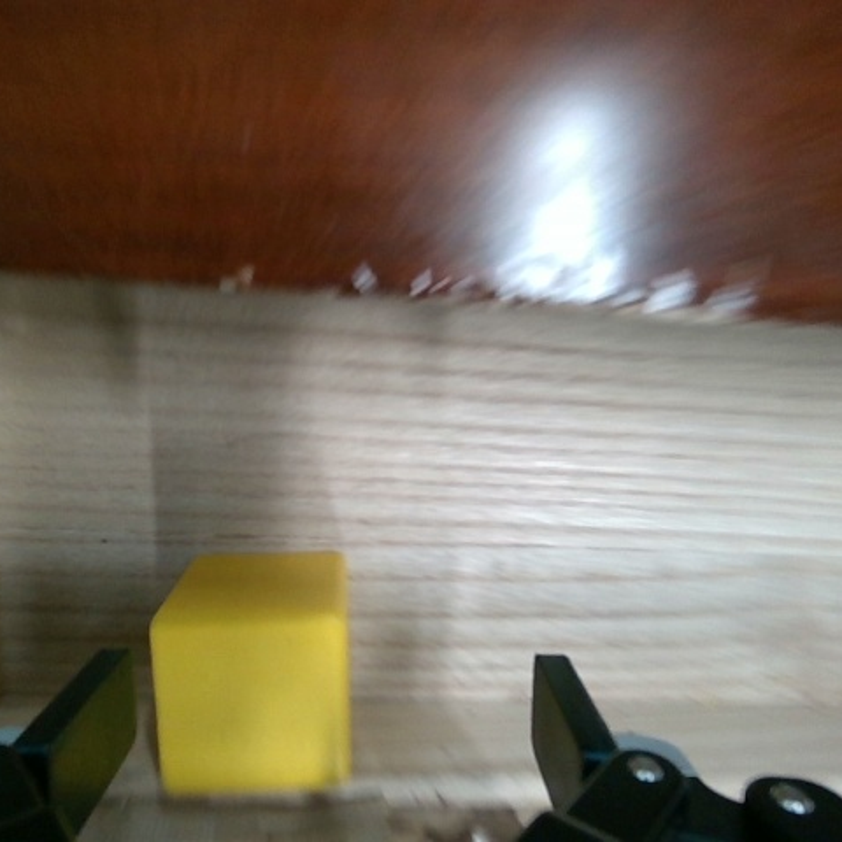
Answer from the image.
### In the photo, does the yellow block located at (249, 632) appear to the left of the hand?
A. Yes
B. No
A. Yes

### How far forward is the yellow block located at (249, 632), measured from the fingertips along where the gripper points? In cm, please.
0.7 centimetres

